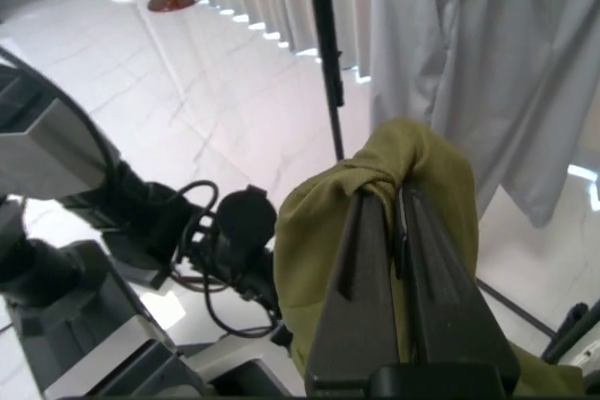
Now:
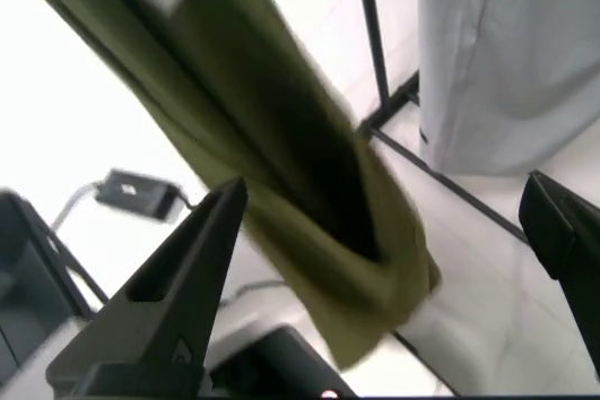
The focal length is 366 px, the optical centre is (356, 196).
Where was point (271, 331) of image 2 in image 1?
[246, 364]
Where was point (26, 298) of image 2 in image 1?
[103, 306]
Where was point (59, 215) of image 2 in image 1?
hidden
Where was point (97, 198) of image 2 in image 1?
hidden
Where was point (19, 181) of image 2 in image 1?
hidden
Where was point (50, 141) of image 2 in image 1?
[66, 219]
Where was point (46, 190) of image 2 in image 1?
hidden
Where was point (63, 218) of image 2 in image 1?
hidden
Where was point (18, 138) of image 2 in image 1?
[38, 215]
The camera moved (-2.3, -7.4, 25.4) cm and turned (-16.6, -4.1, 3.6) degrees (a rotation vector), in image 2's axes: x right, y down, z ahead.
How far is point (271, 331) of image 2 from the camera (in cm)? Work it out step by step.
Match in image 1: (246, 364)
Lens distortion: small
Corrected for the turn = (246, 364) rotated by (16.6, 4.1, -3.6) degrees = (288, 251)
Shift in y = 251 - 331 = -80 px
Pixels from centre = 251 - 196 = 55 px
Depth = (focal length × move down - pixels from centre × move ahead) / shift = (366 × (-7.4) - 55 × 25.4) / (-80) = (-2708.4 - 1397) / (-80) = -4105.4 / (-80) = 51.3 cm
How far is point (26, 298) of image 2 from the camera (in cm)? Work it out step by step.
Match in image 1: (103, 306)
Lens distortion: too large to triangulate
Depth ≈ 33.4 cm
